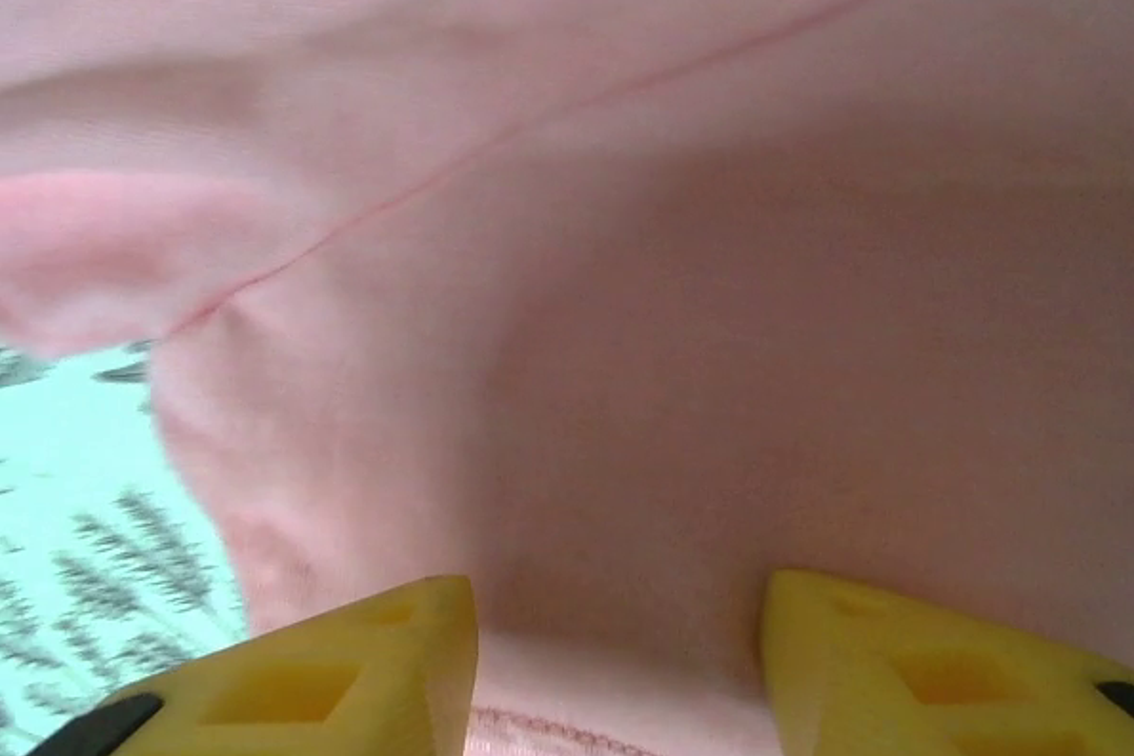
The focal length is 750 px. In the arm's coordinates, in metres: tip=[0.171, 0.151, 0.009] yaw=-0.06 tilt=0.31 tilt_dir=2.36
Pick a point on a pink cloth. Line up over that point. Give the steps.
Pink cloth: pixel (605, 242)
Going straight down, the gripper lands at: (625, 601)
Error right in the picture ≈ -0.001 m
Error up in the picture ≈ 0.046 m
Picture right, in the arm's axes = (cos(yaw), sin(yaw)) = (cos(-0.06), sin(-0.06)) = (0.998, -0.060)
Picture up, in the arm's axes = (-sin(yaw), cos(yaw)) = (0.060, 0.998)
Move = error right × picture right + error up × picture up = -0.001 × (0.998, -0.060) + 0.046 × (0.060, 0.998) = (0.002, 0.046) m
Target = tip + move = (0.171, 0.151) + (0.002, 0.046) = (0.173, 0.197) m
Length of the move = √(0.002² + 0.046²) = 0.046 m
Already lined up (within 0.02 m)? 0.046 ≥ 0.02, so no
